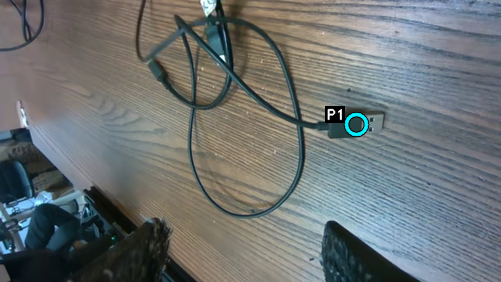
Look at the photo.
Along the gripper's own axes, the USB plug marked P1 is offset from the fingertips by 0.062m right, 0.018m up and 0.066m forward.
